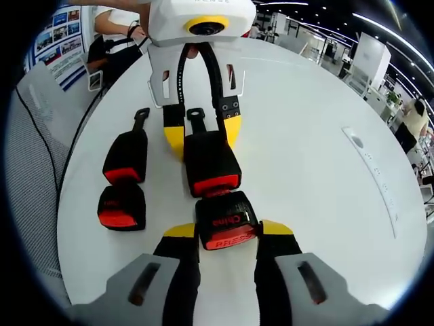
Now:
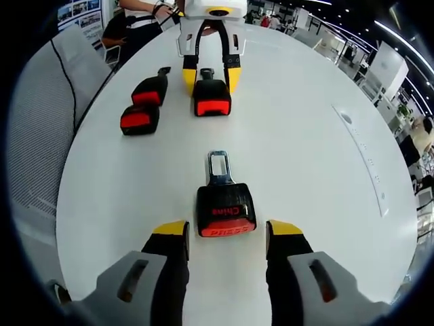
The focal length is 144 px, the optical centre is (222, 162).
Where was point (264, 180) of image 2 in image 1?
hidden
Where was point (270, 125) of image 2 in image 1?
[288, 191]
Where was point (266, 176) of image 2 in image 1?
hidden
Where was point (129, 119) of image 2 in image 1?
[107, 216]
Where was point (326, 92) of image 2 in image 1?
[330, 110]
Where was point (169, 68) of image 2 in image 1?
[147, 111]
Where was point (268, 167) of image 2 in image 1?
hidden
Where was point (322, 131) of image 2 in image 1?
[339, 173]
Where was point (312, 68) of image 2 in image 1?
[308, 81]
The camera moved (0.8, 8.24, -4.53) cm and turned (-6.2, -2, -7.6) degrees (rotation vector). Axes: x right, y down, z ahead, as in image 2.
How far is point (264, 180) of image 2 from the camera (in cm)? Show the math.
In image 1: hidden, so can't triangulate
Estimated depth ≈ 15.7 cm
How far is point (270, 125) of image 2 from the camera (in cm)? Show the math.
In image 1: (288, 191)
Lens distortion: too large to triangulate
Estimated depth ≈ 20.3 cm
